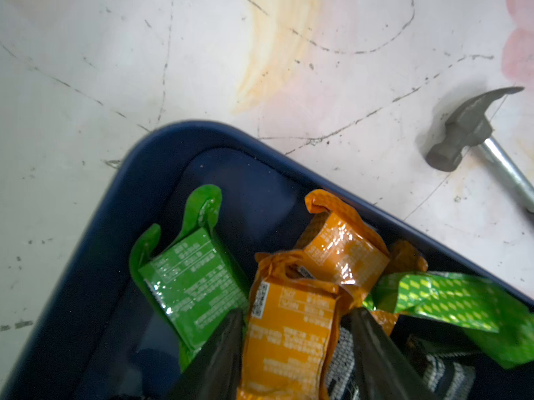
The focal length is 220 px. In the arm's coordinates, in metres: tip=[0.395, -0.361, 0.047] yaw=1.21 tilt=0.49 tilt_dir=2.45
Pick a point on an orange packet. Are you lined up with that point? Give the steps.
Orange packet: pixel (286, 339)
Going straight down, the gripper lands at: (297, 321)
Error right in the image ≈ -0.007 m
Error up in the image ≈ 0.002 m
Image right, in the arm's axes = (cos(yaw), sin(yaw)) = (cos(1.21), sin(1.21)) = (0.353, 0.936)
Image up, in the arm's axes = (-sin(yaw), cos(yaw)) = (-0.936, 0.353)
Move = error right × image right + error up × image up = -0.007 × (0.353, 0.936) + 0.002 × (-0.936, 0.353) = (-0.004, -0.006) m
Target = tip + move = (0.395, -0.361) + (-0.004, -0.006) = (0.391, -0.367) m
Distance to move = √((-0.004)² + (-0.006)²) = 0.007 m
Lined up (within 0.02 m)? 0.007 < 0.02, so yes
